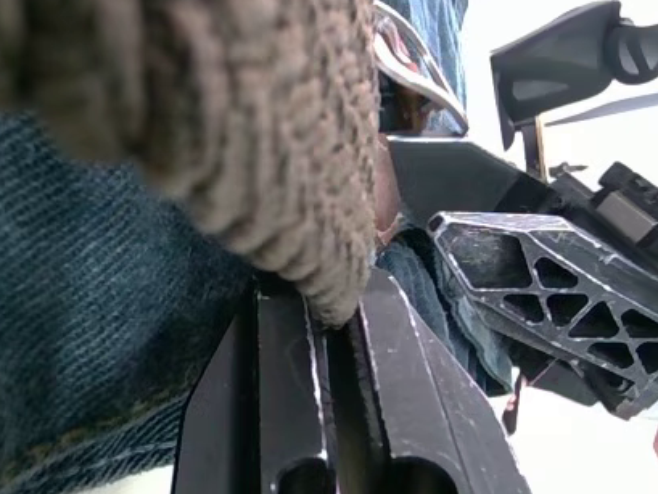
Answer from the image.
Prompt: is the surface at (192, 274) more distant from the lens than the surface at (190, 446)
[A] Yes
[B] No
Response: A

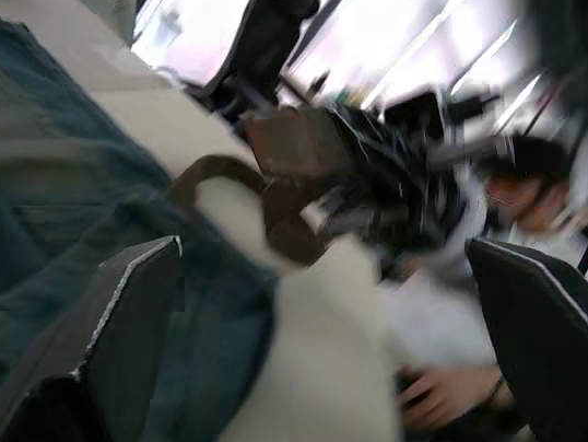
Prompt: is the surface at (540, 435) more distant from the lens than the surface at (306, 173)
[A] No
[B] Yes
Response: A

